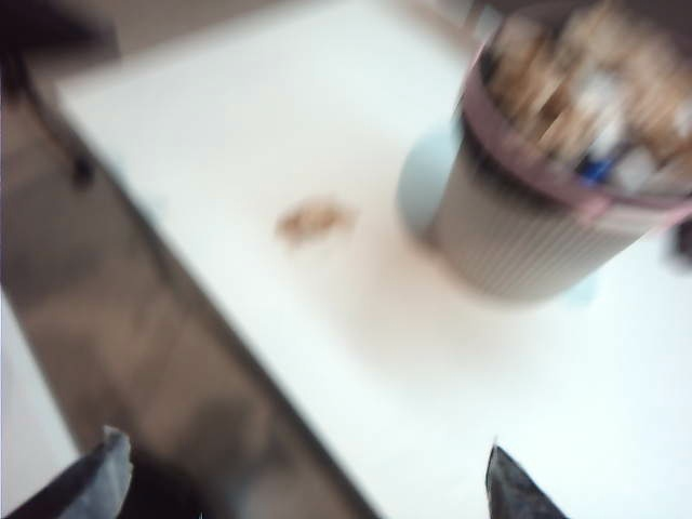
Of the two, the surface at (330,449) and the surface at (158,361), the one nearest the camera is the surface at (330,449).
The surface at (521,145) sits 41.9 centimeters from the camera.
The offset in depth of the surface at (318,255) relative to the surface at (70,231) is -79.2 centimeters.
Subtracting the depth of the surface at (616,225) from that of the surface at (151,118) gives 33.1 centimeters.
